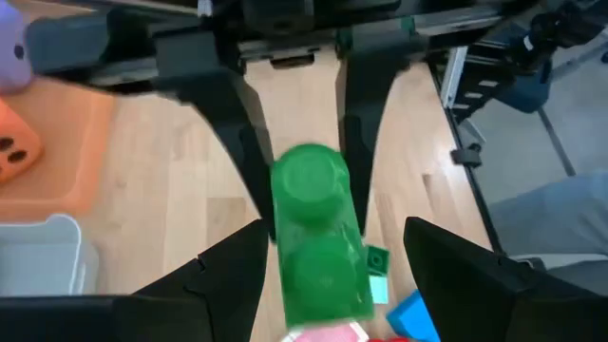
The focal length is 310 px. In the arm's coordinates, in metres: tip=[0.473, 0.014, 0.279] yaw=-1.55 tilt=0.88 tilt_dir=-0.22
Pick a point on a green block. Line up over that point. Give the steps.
Green block: pixel (321, 250)
Spot straight below the gripper: (334, 227)
Offset right in the picture ≈ -0.008 m
Offset up in the picture ≈ -0.011 m
Picture right, in the arm's axes = (cos(yaw), sin(yaw)) = (cos(-1.55), sin(-1.55)) = (0.021, -1.000)
Picture up, in the arm's axes = (-sin(yaw), cos(yaw)) = (1.000, 0.021)
Move = offset right × picture right + offset up × picture up = -0.008 × (0.021, -1.000) + (-0.011) × (1.000, 0.021) = (-0.011, 0.008) m
Target = tip + move = (0.473, 0.014) + (-0.011, 0.008) = (0.462, 0.022) m
Length of the move = √((-0.011)² + 0.008²) = 0.014 m
Lined up before the move (within 0.02 m)? 0.014 < 0.02, so yes
